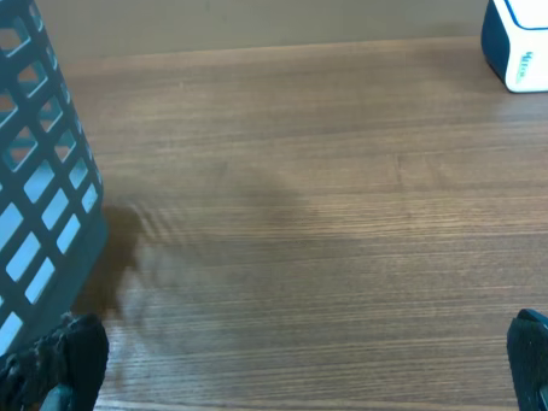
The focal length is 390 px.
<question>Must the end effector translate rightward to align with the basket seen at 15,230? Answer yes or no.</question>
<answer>no</answer>
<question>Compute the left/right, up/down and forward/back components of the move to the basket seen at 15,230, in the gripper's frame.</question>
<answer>left 156 mm, down 35 mm, forward 105 mm</answer>
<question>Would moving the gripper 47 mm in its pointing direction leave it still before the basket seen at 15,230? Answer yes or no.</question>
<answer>yes</answer>
